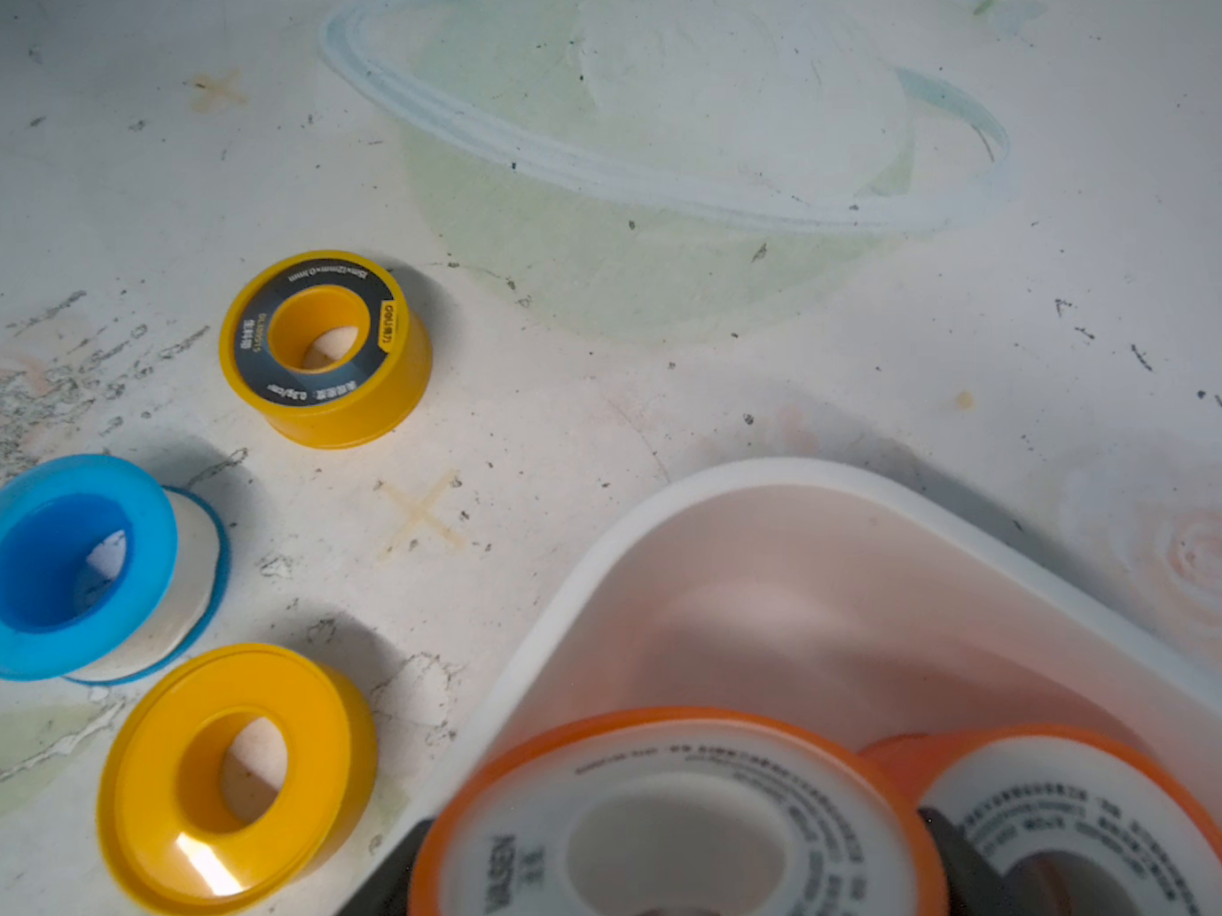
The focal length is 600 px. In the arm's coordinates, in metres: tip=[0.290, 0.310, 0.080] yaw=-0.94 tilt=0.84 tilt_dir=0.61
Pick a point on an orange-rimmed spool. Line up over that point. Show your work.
Orange-rimmed spool: pixel (836, 867)
Where the gripper would land: (658, 802)
Offset right in the image ≈ 0.019 m
Offset up in the image ≈ 0.000 m
Image right, in the arm's axes = (cos(yaw), sin(yaw)) = (cos(-0.94), sin(-0.94)) = (0.590, -0.808)
Image up, in the arm's axes = (-sin(yaw), cos(yaw)) = (0.808, 0.590)
Move = offset right × image right + offset up × image up = 0.019 × (0.590, -0.808) + 0.000 × (0.808, 0.590) = (0.011, -0.015) m
Target = tip + move = (0.290, 0.310) + (0.011, -0.015) = (0.301, 0.295) m
Distance to move = √(0.011² + (-0.015)²) = 0.019 m
Lined up already (within 0.02 m)? 0.019 < 0.02, so yes
